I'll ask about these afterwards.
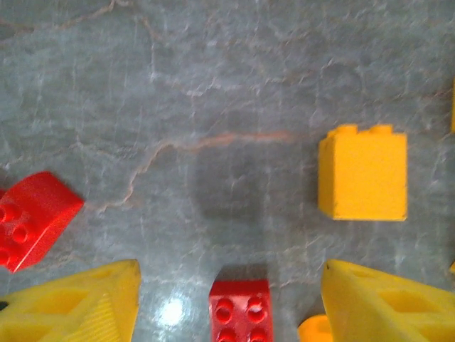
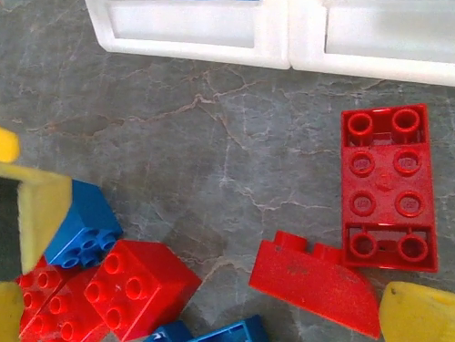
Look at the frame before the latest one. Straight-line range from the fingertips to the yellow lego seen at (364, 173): 0.074 metres.
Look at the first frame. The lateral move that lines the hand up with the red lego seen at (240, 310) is 0.005 metres to the right.
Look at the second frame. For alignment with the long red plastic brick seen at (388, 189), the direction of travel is right.
